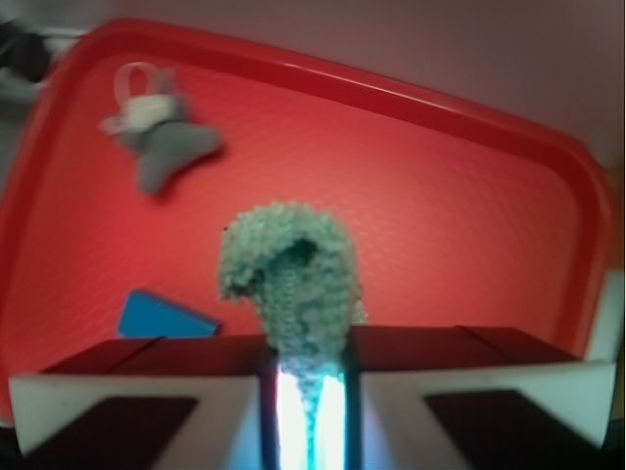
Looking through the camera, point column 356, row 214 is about 213 mm away.
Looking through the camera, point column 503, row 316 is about 196 mm away.
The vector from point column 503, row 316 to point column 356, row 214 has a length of 112 mm.
